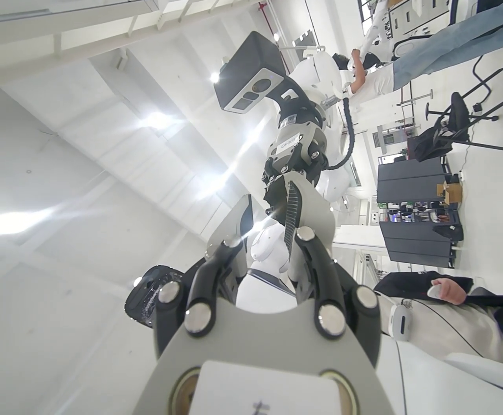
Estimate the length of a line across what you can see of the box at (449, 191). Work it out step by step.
Real size ≈ 40.3 cm
Edge pixels: (449, 184), (449, 204)
Apparent size = 204 − 184 = 20 px
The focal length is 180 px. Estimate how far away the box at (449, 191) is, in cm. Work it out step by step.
Distance = focal length × real size ÷ apparent size = 180 × 40.3 ÷ 20 = 362.7 cm
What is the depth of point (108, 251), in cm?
361.6
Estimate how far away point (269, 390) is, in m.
0.045
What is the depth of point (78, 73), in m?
3.299
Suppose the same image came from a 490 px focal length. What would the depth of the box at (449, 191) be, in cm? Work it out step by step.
Distance = focal length × real size ÷ apparent size = 490 × 40.3 ÷ 20 = 987.4 cm
